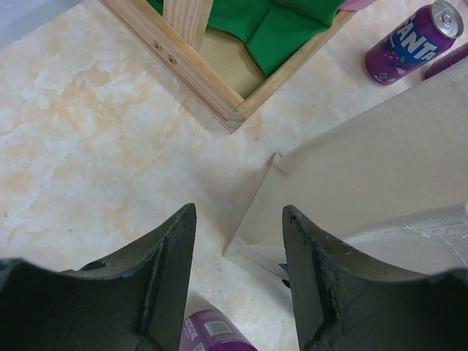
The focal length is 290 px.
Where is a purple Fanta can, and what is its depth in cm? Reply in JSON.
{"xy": [431, 29], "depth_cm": 34.8}
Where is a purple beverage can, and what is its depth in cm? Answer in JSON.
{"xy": [457, 55], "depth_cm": 43.2}
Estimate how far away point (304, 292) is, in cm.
9.9
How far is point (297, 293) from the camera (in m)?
0.110
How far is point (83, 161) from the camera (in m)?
0.302
